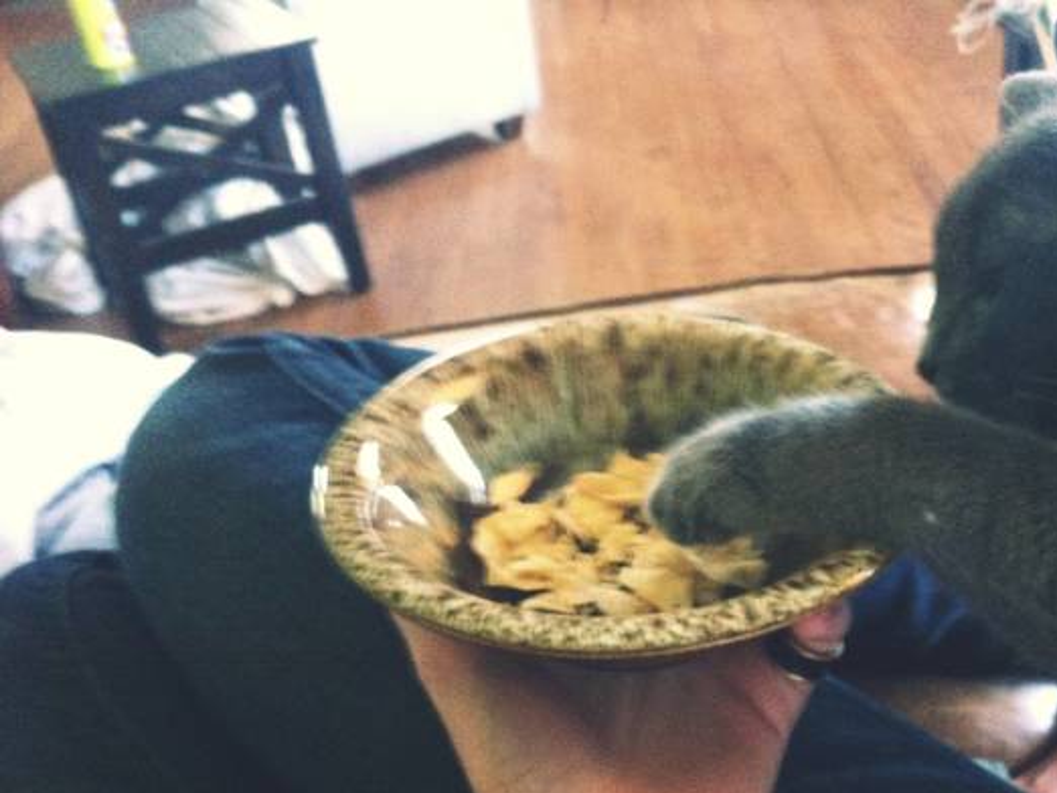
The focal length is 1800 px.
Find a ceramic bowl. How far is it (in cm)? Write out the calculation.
Location: (559, 429)
Opposite edges: (312, 506), (879, 385)
Span in the image = sqrt((879 - 312)^2 + (506 - 385)^2) = 580 px
Actual span: about 17.0 cm
Distance = focal length * actual span / span in the image = 1800 * 17.0 / 580 = 52.8 cm
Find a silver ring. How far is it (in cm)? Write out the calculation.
Location: (800, 656)
Opposite edges: (764, 648), (837, 660)
Span in the image = sqrt((837 - 764)^2 + (660 - 648)^2) = 74 px
Actual span: about 2.0 cm
Distance = focal length * actual span / span in the image = 1800 * 2.0 / 74 = 48.6 cm
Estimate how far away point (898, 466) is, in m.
0.52
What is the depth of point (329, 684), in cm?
56.0
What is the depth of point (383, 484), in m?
0.49
